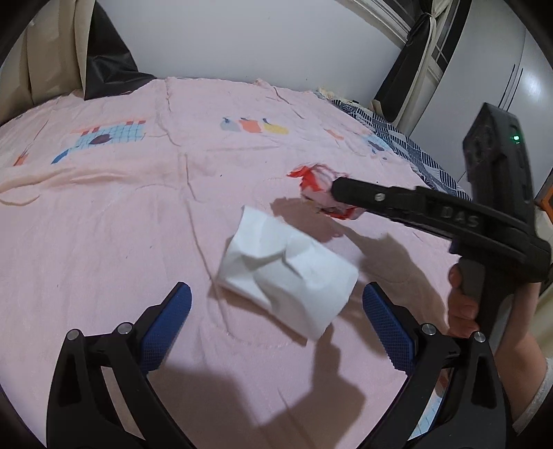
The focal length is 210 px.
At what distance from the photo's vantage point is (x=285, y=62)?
63.4 cm

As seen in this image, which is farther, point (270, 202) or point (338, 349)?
point (270, 202)

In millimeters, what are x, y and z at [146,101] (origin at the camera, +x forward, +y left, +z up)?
(314, 256, 245)

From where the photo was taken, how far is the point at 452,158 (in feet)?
3.252

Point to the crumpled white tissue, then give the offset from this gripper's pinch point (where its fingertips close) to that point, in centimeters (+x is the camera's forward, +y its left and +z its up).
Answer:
(287,273), offset (-2.3, -0.7, 1.0)

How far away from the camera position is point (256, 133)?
30.8 cm

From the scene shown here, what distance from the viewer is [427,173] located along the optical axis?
0.552 metres

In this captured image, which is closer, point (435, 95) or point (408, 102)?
point (408, 102)

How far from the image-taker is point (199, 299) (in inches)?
4.88

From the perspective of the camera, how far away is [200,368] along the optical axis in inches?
3.74

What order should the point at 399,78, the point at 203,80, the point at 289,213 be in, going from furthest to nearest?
the point at 399,78
the point at 203,80
the point at 289,213

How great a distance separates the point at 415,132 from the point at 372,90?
589 mm

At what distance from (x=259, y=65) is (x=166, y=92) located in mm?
411

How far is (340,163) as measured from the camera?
0.321 meters

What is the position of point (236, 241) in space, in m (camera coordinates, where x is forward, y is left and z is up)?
(0.109, 0.020, -0.009)

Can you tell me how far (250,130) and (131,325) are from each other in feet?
1.013

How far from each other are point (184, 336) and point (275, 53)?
0.846 metres

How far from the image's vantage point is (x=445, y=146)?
3.328 ft
